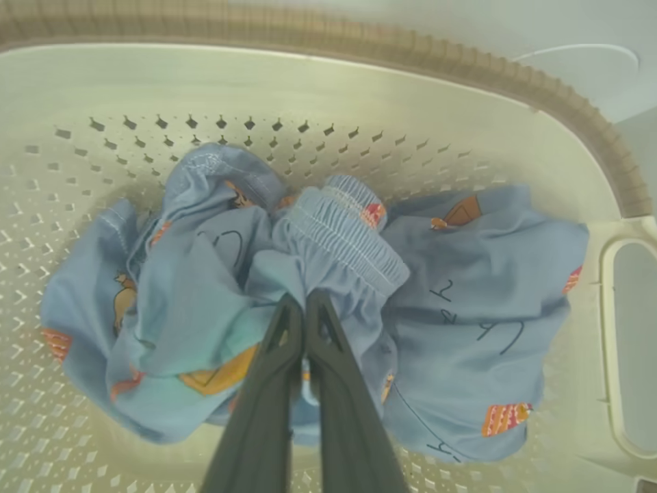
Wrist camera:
Give me the range from the camera to the clothes near (480, 302). Roughly is fine. Depth: 14 cm.
Report the depth value at the spot at (387, 170). Roughly is fine. Its depth is about 19 cm.
Where along the depth axis is the spot at (236, 38), counting from the camera? Roughly is fine. It's 11 cm away.
how far the clothes near (480, 302) from the spot at (443, 381)
Roughly is fine. Roughly 4 cm in a straight line.
Where along the depth axis is the spot at (578, 415), counting from the camera? Roughly is fine. 16 cm from the camera.
Find out if the spot at (434, 446) is farther than 7 cm from the camera Yes.
For the log: distance between the spot at (387, 170) and the spot at (434, 446)? Roughly is fine. Around 14 cm, point to point.
Need depth of the spot at (416, 105) from the camera. Roughly is fine. Estimated at 15 cm.
